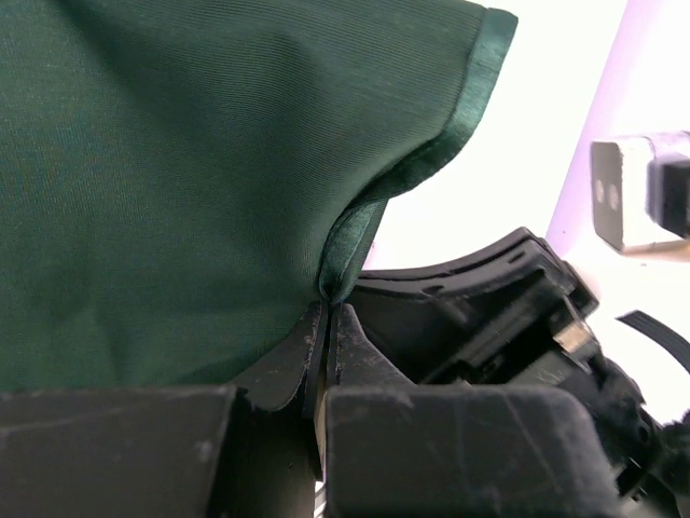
- i need the depth for pixel 180,349
(Unit: millimeters) Just the number.
= 152
- distance camera pixel 286,377
(Unit: millimeters) Just the number.
= 82
- Give me the range from the camera to pixel 278,490. (Unit: millimeters) Just the number.
= 62
- So how far is pixel 546,335 from pixel 286,377? (Unit: millimeters) Just the number.
= 108
- Is pixel 21,57 further back in the scene than pixel 546,335? Answer yes or no.
= no
- Find the real distance, not the image one, between pixel 61,126 and pixel 278,490. (Unit: millimeters) Just the number.
= 108
- Between pixel 21,57 and pixel 157,75, how far is it? (Unit: millimeters) Just the number.
= 30
